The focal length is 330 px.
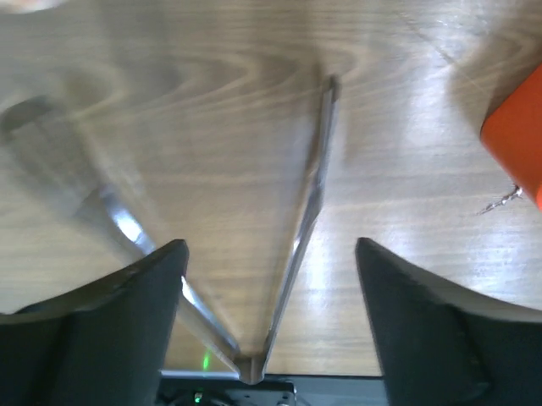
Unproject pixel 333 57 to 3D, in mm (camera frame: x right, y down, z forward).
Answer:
(26, -66, 145)

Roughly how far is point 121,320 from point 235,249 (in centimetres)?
13.7

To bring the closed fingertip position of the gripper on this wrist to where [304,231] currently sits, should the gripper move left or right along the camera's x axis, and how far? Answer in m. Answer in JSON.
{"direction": "right", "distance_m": 0.021}

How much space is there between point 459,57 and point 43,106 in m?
0.201

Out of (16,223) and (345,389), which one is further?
(345,389)

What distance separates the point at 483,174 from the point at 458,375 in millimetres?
141

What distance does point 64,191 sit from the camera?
20.3 cm

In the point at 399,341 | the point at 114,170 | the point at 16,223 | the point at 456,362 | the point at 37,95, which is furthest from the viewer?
the point at 16,223

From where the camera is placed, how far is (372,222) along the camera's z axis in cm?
20.2

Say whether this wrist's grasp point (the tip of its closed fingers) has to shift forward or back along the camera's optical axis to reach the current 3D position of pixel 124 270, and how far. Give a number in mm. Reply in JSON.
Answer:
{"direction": "back", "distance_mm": 44}

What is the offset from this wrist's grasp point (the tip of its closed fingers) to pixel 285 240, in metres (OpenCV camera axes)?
(0.010, 0.005, 0.067)

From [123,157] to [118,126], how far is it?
0.76 inches

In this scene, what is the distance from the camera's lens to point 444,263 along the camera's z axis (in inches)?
8.65

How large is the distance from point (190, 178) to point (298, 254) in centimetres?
8.8

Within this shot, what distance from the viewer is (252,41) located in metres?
0.143

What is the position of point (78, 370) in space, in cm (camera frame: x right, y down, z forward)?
(-4.2, 3.5, 7.0)

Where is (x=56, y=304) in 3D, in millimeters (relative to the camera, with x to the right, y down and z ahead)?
(-52, 23, 78)

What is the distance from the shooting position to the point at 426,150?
0.170 meters

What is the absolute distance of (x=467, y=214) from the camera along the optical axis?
19.3 cm

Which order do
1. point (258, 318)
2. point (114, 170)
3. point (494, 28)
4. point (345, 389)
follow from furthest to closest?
point (345, 389), point (258, 318), point (114, 170), point (494, 28)

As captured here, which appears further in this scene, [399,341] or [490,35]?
[490,35]

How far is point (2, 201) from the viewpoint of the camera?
21.2 cm

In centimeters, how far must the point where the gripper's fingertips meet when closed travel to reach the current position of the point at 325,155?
5.9

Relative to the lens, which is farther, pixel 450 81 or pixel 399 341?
pixel 450 81

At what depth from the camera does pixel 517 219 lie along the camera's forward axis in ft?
0.634

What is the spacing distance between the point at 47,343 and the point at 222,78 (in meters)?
0.128

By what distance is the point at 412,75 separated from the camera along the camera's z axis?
0.148 m
